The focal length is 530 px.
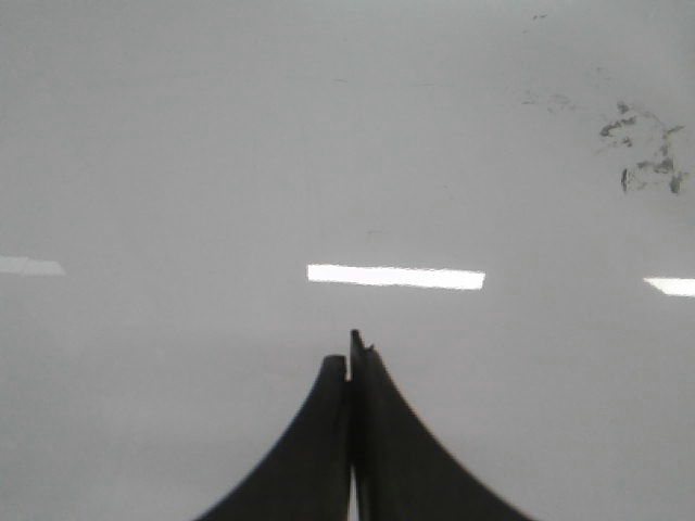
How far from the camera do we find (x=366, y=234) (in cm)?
33.5

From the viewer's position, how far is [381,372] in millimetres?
101

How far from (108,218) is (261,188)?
0.098 m

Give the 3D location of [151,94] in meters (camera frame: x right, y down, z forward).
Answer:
(-0.124, -0.098, 0.345)

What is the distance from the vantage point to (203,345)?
1.081 feet

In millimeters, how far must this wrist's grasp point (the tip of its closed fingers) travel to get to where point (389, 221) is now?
226

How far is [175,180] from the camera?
1.116 ft

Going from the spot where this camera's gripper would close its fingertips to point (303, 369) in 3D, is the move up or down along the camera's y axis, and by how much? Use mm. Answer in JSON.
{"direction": "down", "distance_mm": 42}

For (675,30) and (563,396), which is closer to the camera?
(563,396)

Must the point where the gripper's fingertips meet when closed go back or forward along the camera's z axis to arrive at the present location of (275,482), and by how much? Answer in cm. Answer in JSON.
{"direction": "back", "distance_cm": 4.8}

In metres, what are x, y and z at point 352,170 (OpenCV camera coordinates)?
(0.005, -0.049, 0.339)

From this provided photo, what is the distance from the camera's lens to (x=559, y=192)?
0.335 metres

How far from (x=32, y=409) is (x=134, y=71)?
21.9 cm

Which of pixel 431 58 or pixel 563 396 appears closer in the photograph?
pixel 563 396

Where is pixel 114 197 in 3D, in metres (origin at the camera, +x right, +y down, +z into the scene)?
(-0.145, -0.032, 0.340)

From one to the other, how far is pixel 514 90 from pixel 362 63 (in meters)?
0.099

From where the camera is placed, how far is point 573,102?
0.341m

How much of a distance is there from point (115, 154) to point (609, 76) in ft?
1.042

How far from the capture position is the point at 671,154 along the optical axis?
1.104 feet

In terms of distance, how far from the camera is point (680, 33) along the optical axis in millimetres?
344

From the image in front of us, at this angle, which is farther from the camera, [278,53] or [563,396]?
[278,53]

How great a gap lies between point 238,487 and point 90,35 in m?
0.360

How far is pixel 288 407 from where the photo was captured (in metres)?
0.325

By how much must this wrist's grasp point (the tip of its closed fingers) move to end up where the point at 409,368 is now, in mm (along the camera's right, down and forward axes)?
(37, 41, 210)

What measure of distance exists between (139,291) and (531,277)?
0.795 feet
